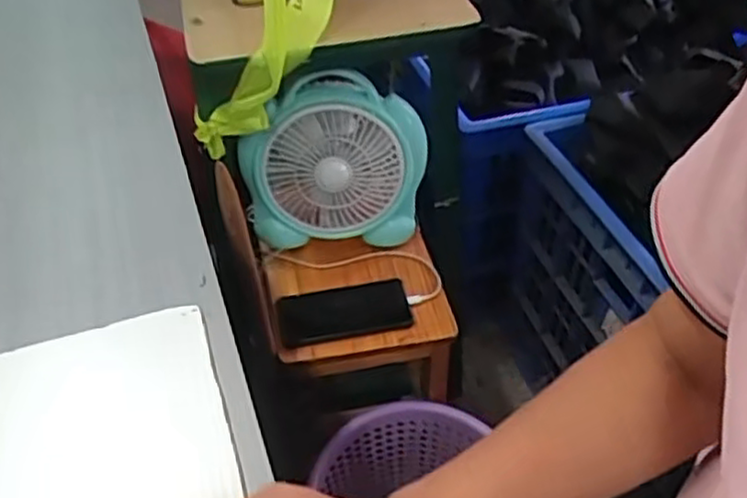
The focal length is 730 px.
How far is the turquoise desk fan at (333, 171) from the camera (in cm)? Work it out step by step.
Edges: (237, 159), (427, 159)
Physical size ~ 24.7 cm
Size in pixels = 427 - 237 = 190 px
Depth = focal length * physical size / size in pixels = 730 * 24.7 / 190 = 94.9 cm
